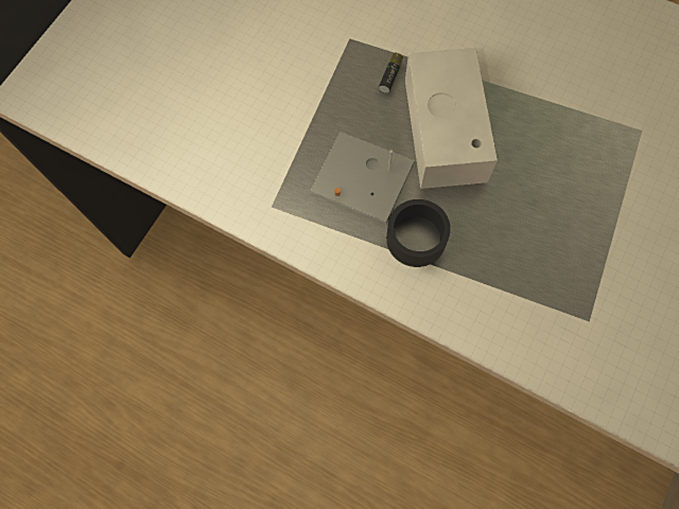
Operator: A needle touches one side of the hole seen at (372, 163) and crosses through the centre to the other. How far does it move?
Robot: 22 mm
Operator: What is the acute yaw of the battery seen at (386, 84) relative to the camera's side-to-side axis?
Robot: 69 degrees
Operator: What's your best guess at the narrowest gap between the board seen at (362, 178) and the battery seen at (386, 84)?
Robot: 102 mm
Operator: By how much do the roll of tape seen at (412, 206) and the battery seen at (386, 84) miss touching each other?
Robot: 219 mm
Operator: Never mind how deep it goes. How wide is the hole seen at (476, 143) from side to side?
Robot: 15 mm
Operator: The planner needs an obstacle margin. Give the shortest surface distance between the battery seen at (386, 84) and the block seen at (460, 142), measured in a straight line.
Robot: 15 mm
